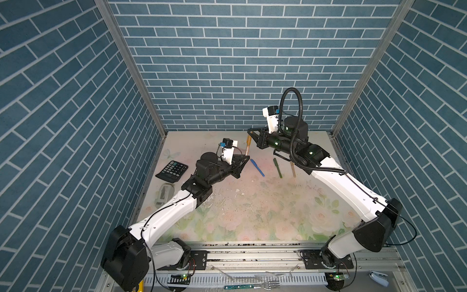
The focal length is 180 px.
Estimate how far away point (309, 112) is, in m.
1.140
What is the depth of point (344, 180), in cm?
47.5
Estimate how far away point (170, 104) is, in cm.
109.8
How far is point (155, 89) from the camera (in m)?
1.016
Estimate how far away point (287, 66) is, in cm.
92.6
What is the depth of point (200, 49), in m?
0.852
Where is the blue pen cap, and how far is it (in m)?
(253, 162), 1.078 m
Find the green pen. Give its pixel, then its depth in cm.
(279, 171), 103.5 cm
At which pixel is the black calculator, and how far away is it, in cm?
(172, 172), 100.6 cm
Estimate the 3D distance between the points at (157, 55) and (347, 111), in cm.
112.7
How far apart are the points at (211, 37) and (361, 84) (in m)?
0.820
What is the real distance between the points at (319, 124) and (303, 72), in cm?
42.3
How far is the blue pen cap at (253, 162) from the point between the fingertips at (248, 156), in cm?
35.1
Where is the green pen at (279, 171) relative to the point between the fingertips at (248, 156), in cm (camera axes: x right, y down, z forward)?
19.2, 10.2, 30.1
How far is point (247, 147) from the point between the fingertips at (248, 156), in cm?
4.5
